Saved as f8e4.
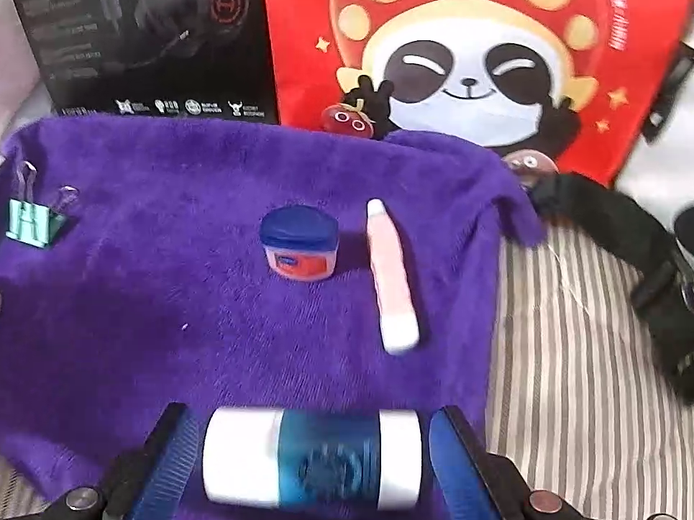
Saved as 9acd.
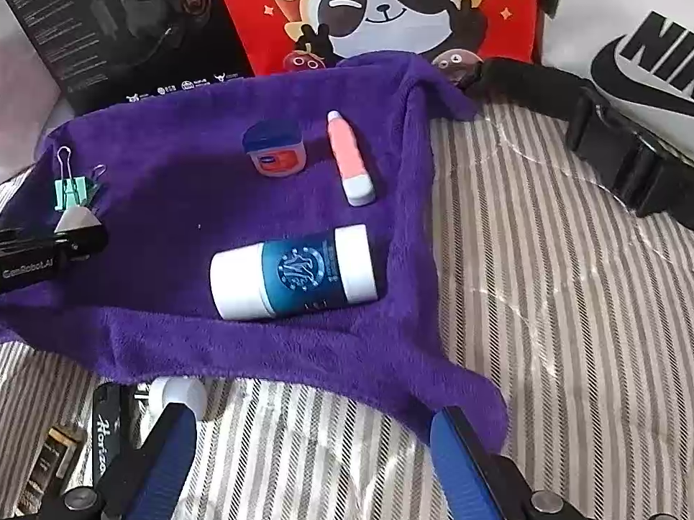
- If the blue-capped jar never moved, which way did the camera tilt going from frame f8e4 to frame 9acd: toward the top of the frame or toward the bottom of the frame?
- toward the bottom of the frame
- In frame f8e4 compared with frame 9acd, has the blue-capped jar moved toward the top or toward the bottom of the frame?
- toward the bottom
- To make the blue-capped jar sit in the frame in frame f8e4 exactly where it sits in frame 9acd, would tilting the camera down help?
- yes
